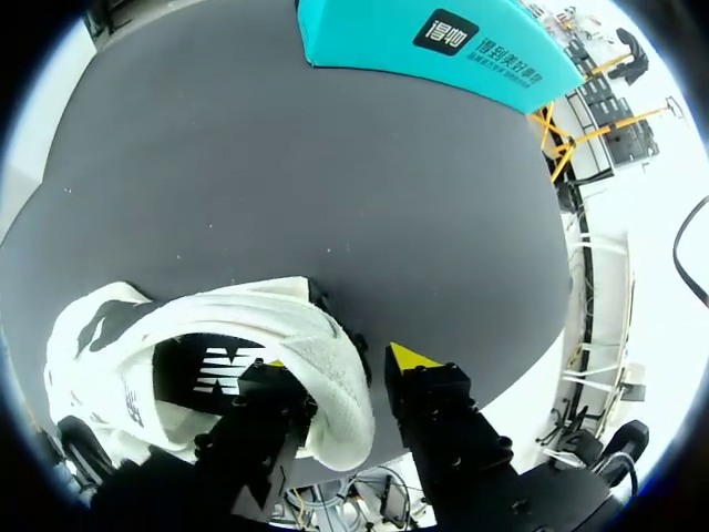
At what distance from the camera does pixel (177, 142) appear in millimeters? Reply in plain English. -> Seen from the camera, pixel (177, 142) lies at a depth of 138 millimeters.
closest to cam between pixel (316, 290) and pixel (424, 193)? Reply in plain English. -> Of pixel (316, 290) and pixel (424, 193), the camera is closer to pixel (316, 290).
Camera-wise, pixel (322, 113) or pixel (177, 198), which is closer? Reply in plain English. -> In the depth comparison of pixel (322, 113) and pixel (177, 198), the closer one is pixel (177, 198).
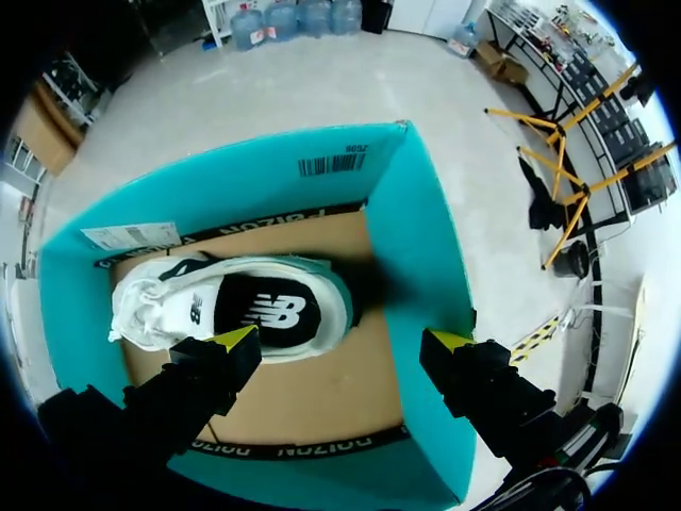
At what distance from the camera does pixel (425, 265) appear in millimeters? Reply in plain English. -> Seen from the camera, pixel (425, 265) lies at a depth of 132 millimeters.
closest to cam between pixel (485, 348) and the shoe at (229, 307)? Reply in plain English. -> Of pixel (485, 348) and the shoe at (229, 307), the camera is closer to pixel (485, 348).
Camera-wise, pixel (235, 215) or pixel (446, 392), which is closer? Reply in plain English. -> In the depth comparison of pixel (235, 215) and pixel (446, 392), the closer one is pixel (446, 392).
